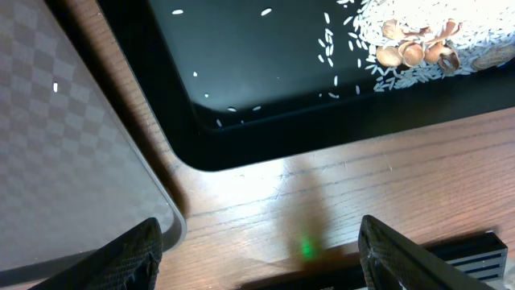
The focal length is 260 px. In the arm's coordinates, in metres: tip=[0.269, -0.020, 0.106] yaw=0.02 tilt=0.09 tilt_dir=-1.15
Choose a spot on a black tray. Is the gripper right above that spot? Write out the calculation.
Black tray: pixel (251, 52)
Where the gripper would land: (250, 112)
Gap right in the picture ≈ 0.001 m
Gap up in the picture ≈ 0.044 m
Picture right, in the arm's axes = (cos(yaw), sin(yaw)) = (cos(0.02), sin(0.02)) = (1.000, 0.020)
Picture up, in the arm's axes = (-sin(yaw), cos(yaw)) = (-0.020, 1.000)
Move = gap right × picture right + gap up × picture up = 0.001 × (1.000, 0.020) + 0.044 × (-0.020, 1.000) = (0.000, 0.044) m
Goal = tip + move = (0.269, -0.020) + (0.000, 0.044) = (0.269, 0.024) m
Distance to move = √(0.000² + 0.044²) = 0.044 m
Lined up (within 0.02 m)? 0.044 ≥ 0.02, so no
